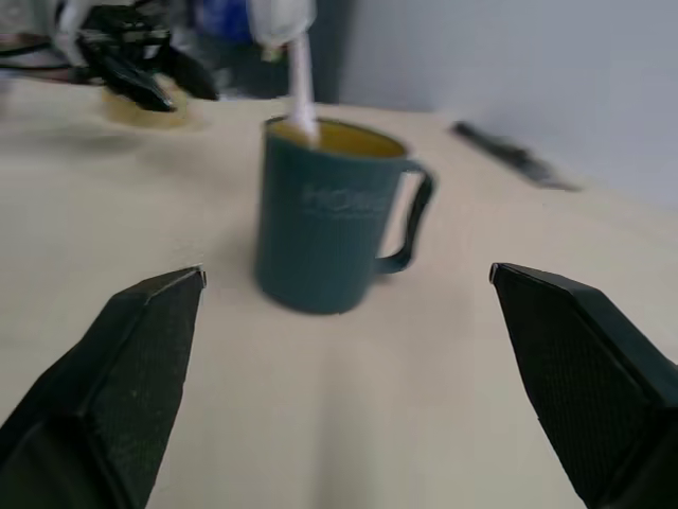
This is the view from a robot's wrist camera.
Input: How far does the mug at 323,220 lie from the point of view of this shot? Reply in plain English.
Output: I'd say 0.201 metres.
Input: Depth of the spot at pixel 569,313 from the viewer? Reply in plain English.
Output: Maybe 0.071 metres.
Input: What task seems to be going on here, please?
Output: Putting an item into or taking it out of a cup
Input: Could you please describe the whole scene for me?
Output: A dark teal cup with a yellowish inside and a handle stands on a pale tabletop, with a white stick-like item poking out of its top. Two dark gripper fingers reach in from the lower corners, and another dark gripper-like device is at the upper left. A dark, slender object lies on the table to the right, near a plain light wall.
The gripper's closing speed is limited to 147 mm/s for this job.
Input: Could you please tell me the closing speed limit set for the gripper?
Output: The gripper's closing speed limit is 147 mm/s.
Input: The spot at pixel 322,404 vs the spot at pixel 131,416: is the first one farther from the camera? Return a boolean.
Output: True
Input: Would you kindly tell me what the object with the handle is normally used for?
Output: It is normally used for holding drinks.
